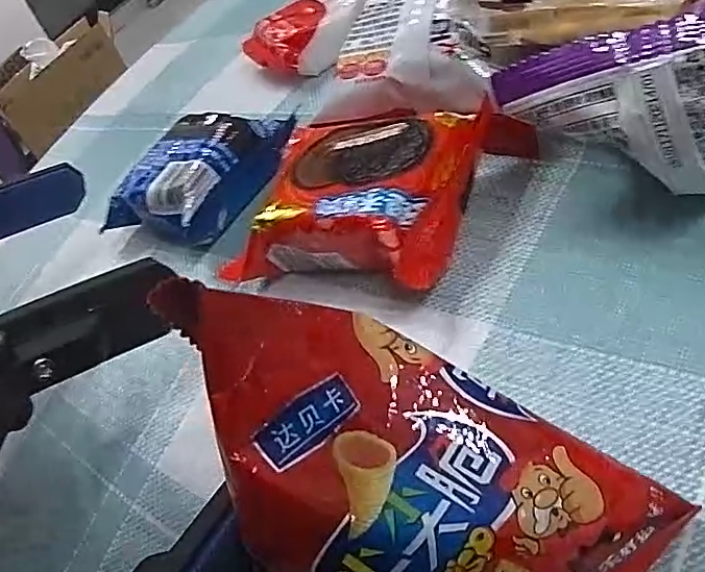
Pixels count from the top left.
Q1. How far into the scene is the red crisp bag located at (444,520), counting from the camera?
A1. 83 millimetres

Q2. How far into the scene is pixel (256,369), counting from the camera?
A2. 89 millimetres

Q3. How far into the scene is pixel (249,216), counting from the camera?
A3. 252 millimetres

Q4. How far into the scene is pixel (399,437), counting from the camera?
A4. 87 millimetres

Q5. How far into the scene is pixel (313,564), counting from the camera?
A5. 84 millimetres

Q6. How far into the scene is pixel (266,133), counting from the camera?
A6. 255 millimetres

